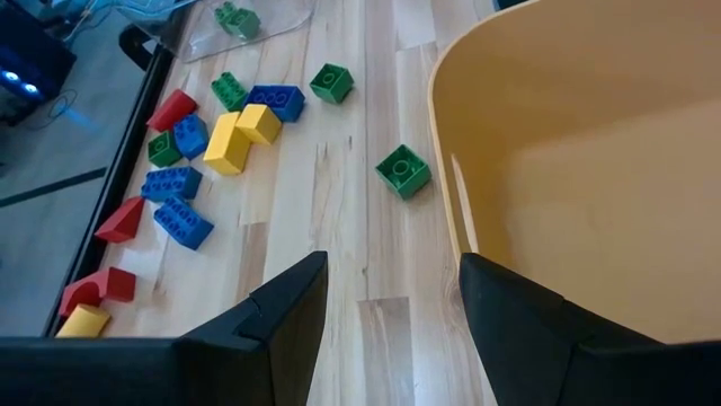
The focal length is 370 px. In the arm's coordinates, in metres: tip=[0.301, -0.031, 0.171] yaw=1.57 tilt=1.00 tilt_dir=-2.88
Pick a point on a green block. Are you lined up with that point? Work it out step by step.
Green block: pixel (403, 170)
Going straight down, the gripper lands at: (473, 368)
Error right in the picture ~ -0.028 m
Error up in the picture ~ 0.150 m
Picture right, in the arm's axes = (cos(yaw), sin(yaw)) = (cos(1.57), sin(1.57)) = (0.001, 1.000)
Picture up, in the arm's axes = (-sin(yaw), cos(yaw)) = (-1.000, 0.001)
Move = error right * picture right + error up * picture up = -0.028 * (0.001, 1.000) + 0.150 * (-1.000, 0.001) = (-0.150, -0.028) m
Goal = tip + move = (0.301, -0.031) + (-0.150, -0.028) = (0.151, -0.059) m
Length of the move = sqrt((-0.150)**2 + (-0.028)**2) = 0.153 m
Lined up (within 0.02 m)? 0.153 >= 0.02, so no
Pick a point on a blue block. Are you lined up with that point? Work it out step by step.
Blue block: pixel (188, 229)
Going straight down, the gripper lands at: (473, 368)
Error right in the picture ~ -0.244 m
Error up in the picture ~ 0.136 m
Picture right, in the arm's axes = (cos(yaw), sin(yaw)) = (cos(1.57), sin(1.57)) = (0.001, 1.000)
Picture up, in the arm's axes = (-sin(yaw), cos(yaw)) = (-1.000, 0.001)
Move = error right * picture right + error up * picture up = -0.244 * (0.001, 1.000) + 0.136 * (-1.000, 0.001) = (-0.136, -0.244) m
Goal = tip + move = (0.301, -0.031) + (-0.136, -0.244) = (0.165, -0.275) m
Length of the move = sqrt((-0.136)**2 + (-0.244)**2) = 0.279 m
Lined up (within 0.02 m)? 0.279 >= 0.02, so no
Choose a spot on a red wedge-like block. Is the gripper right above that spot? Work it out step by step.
Red wedge-like block: pixel (118, 229)
Going straight down, the gripper lands at: (473, 368)
Error right in the picture ~ -0.347 m
Error up in the picture ~ 0.157 m
Picture right, in the arm's axes = (cos(yaw), sin(yaw)) = (cos(1.57), sin(1.57)) = (0.001, 1.000)
Picture up, in the arm's axes = (-sin(yaw), cos(yaw)) = (-1.000, 0.001)
Move = error right * picture right + error up * picture up = -0.347 * (0.001, 1.000) + 0.157 * (-1.000, 0.001) = (-0.157, -0.347) m
Goal = tip + move = (0.301, -0.031) + (-0.157, -0.347) = (0.144, -0.378) m
Length of the move = sqrt((-0.157)**2 + (-0.347)**2) = 0.381 m
Lined up (within 0.02 m)? 0.381 >= 0.02, so no
